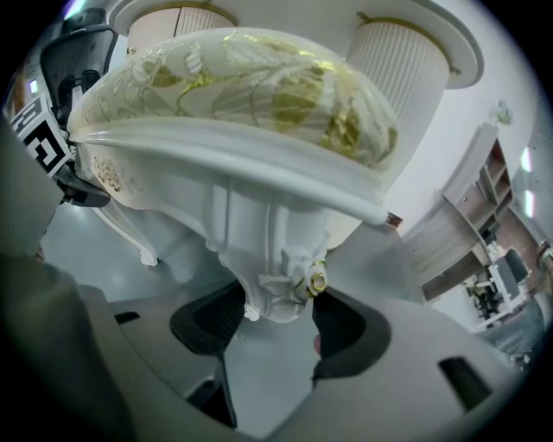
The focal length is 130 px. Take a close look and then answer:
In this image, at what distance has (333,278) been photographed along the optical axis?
1.117 feet

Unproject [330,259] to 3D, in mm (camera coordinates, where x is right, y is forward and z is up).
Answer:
(164, 380, -128)

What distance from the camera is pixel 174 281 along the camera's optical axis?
297 mm

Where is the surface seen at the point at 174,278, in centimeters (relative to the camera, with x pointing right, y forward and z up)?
(-30.2, 30.2, -17.5)

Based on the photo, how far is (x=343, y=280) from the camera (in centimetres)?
33.8

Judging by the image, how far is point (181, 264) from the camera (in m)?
0.336

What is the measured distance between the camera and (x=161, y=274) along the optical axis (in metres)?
0.294

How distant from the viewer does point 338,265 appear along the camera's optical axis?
0.369 m

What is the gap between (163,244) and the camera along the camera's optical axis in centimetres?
35.4

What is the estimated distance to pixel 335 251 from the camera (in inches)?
15.80

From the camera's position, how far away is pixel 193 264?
0.347 metres

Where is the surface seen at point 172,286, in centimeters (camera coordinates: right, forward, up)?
(-29.8, 28.6, -19.2)
